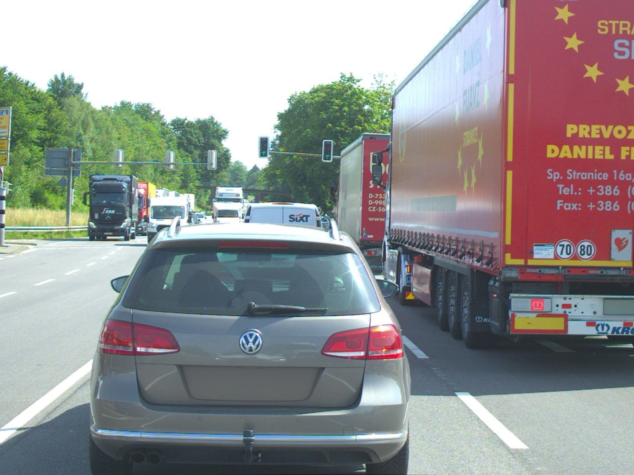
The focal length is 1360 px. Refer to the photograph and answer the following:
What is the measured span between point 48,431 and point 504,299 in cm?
530

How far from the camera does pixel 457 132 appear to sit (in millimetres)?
17797

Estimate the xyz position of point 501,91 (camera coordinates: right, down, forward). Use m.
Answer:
(1.90, -1.50, 14.04)

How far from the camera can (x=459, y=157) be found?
17251mm

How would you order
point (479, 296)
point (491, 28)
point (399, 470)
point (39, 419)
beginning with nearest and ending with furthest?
point (399, 470) → point (39, 419) → point (491, 28) → point (479, 296)

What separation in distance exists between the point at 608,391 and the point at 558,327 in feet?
3.12

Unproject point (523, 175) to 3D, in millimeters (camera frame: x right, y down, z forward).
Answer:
(1959, -582, 12897)

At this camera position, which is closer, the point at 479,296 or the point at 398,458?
the point at 398,458

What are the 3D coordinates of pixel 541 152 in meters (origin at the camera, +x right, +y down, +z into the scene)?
(2.13, -0.80, 12.89)

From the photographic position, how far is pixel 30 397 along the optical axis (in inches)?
443

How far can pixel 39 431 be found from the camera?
9422mm

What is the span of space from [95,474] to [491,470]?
8.16 ft

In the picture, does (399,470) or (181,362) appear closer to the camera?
(181,362)

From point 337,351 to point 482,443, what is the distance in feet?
9.76

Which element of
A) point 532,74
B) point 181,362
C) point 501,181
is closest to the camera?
point 181,362

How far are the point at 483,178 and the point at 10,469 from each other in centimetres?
833

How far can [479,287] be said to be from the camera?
636 inches

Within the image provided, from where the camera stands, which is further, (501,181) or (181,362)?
(501,181)

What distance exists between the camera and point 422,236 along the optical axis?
22.3 meters

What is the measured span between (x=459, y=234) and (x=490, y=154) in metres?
2.99

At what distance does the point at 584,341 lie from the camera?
14174mm

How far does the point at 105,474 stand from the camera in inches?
283

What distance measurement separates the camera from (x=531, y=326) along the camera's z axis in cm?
1307
